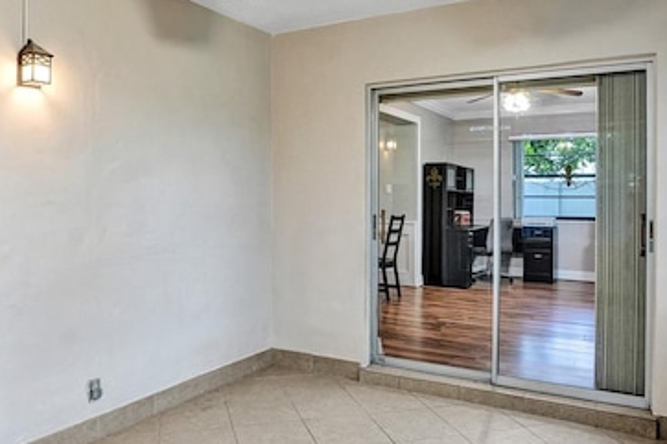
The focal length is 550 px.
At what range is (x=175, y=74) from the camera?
11.8ft

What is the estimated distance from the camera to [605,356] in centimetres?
362

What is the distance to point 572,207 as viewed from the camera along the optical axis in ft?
15.2

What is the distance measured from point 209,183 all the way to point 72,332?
4.56 ft

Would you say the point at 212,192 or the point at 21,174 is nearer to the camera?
the point at 21,174

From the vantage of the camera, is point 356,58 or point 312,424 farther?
point 356,58

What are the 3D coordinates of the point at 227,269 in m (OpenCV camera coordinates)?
(-0.80, 0.35, 4.12)

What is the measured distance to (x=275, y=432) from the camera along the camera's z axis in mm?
3302

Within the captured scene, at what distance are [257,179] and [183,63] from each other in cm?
112

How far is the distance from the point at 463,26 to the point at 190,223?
2.32 metres

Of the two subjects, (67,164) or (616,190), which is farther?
(616,190)

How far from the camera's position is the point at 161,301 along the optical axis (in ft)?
11.6

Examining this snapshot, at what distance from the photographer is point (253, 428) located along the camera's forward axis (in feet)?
11.0

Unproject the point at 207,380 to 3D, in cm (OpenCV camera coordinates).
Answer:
(-90, 111, 391)

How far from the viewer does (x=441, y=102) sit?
5002 mm

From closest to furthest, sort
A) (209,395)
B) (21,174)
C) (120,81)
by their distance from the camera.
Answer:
(21,174) → (120,81) → (209,395)

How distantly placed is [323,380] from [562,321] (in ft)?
6.57

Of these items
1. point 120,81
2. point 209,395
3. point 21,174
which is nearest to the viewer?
point 21,174

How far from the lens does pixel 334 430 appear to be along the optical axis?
3350mm

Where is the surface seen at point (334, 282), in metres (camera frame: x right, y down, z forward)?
(0.00, 0.47, 4.33)

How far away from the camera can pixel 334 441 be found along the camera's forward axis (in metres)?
3.20

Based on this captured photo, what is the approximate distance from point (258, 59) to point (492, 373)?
9.65 ft

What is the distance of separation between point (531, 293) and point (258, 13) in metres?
3.56
